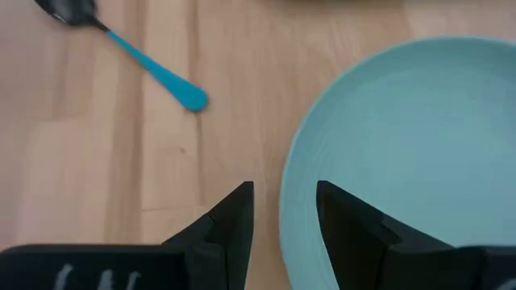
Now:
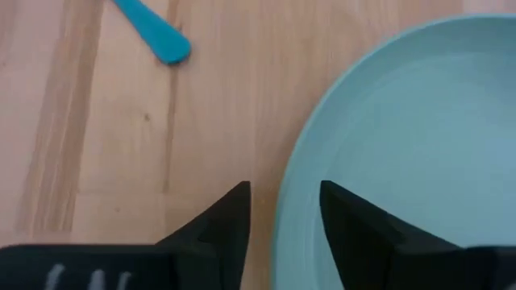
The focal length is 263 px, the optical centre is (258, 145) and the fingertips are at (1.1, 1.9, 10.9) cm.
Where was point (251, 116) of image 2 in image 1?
[257, 140]
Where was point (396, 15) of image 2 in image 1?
[358, 49]
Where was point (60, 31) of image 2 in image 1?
[117, 100]
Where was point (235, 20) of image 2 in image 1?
[236, 72]
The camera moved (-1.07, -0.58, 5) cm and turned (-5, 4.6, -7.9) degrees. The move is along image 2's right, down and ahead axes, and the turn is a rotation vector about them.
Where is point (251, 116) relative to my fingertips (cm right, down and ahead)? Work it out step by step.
In image 1: (257, 140)
Lens distortion: small
Without the rotation = (257, 140) rotated by (5, -4.6, 7.9) degrees = (238, 115)
Shift in x = 238 - 251 = -13 px
Pixels from centre = 238 - 258 = -20 px
Depth = (focal length * move right - pixels from centre * move ahead) / shift = (263 * (-1.07) - (-20) * 5) / (-13) = (-281.41 - (-100)) / (-13) = -181.41 / (-13) = 14.0 cm
Right of the camera = (x - centre x) * depth / focal length = (251 - 258) * 14.0 / 263 = -0.4 cm
Down from the camera = (y - centre y) * depth / focal length = (116 - 145) * 14.0 / 263 = -1.5 cm
Offset = (right, down, depth) - fingertips = (-0.4, -1.5, 14.0) - (1.1, 1.9, 10.9) = (-1.5, -3.4, 3.1) cm
Is that point where the fingertips would close? no
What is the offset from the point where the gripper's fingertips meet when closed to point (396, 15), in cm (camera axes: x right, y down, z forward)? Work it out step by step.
In image 1: (358, 49)
Lens distortion: small
Without the rotation = (358, 49) rotated by (5, -4.6, 7.9) degrees = (351, 39)
Shift in x = 351 - 396 = -45 px
Pixels from centre = 351 - 258 = 93 px
Depth = (focal length * move right - pixels from centre * move ahead) / shift = (263 * (-1.07) - 93 * 5) / (-45) = (-281.41 - 465) / (-45) = -746.41 / (-45) = 16.6 cm
Right of the camera = (x - centre x) * depth / focal length = (396 - 258) * 16.6 / 263 = 8.7 cm
Down from the camera = (y - centre y) * depth / focal length = (15 - 145) * 16.6 / 263 = -8.2 cm
Offset = (right, down, depth) - fingertips = (8.7, -8.2, 16.6) - (1.1, 1.9, 10.9) = (7.6, -10.1, 5.7) cm
Is that point where the fingertips would close? no
